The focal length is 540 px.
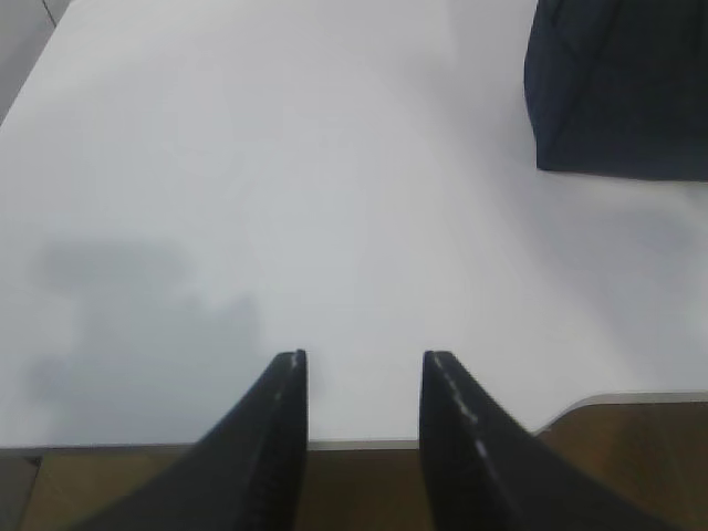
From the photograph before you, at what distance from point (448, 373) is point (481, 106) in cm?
36.8

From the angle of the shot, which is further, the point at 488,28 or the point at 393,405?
the point at 488,28

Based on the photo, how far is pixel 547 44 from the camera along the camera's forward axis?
0.349 m

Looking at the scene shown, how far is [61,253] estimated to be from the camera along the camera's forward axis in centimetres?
36.7

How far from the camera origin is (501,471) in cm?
8.0

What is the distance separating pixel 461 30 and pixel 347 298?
308mm

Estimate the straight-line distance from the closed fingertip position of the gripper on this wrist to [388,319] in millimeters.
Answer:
212

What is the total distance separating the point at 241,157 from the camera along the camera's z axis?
0.418 metres

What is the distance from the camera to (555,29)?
331 millimetres

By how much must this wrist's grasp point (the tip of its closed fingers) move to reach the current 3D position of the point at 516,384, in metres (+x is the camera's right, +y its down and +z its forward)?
(0.087, 0.040, 0.184)

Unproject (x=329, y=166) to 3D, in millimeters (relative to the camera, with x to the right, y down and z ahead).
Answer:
(-19, -62, 410)

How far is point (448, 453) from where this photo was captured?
4.25 inches

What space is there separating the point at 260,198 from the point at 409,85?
6.69 inches

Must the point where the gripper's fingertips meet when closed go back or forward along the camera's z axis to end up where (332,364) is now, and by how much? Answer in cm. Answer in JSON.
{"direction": "forward", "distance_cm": 19.5}

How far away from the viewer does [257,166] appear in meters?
0.412

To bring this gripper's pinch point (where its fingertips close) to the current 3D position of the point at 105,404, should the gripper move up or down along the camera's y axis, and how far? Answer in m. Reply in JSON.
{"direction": "down", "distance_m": 0.051}

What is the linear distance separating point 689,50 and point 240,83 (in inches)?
13.10

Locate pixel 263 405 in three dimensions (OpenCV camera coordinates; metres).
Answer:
(-0.017, 0.029, 0.101)

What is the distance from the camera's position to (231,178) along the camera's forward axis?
0.405 metres

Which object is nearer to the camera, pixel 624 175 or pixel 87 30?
pixel 624 175

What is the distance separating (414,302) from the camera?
0.337 m

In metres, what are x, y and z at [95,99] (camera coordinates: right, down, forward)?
(-0.219, -0.127, 0.466)

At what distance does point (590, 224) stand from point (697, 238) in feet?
0.219

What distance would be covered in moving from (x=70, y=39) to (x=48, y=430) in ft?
1.268

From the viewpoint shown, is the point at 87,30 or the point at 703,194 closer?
the point at 703,194
